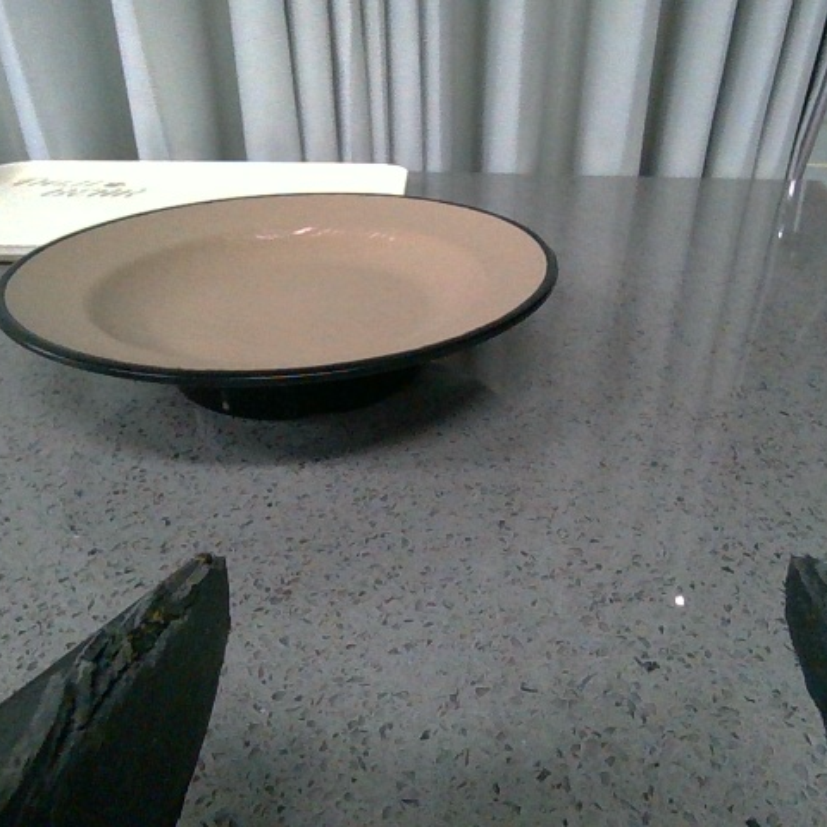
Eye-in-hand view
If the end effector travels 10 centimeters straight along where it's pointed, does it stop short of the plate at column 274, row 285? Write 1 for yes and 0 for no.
1
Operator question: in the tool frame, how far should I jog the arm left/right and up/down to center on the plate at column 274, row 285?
9.0 centimeters to the left and 4.3 centimeters down
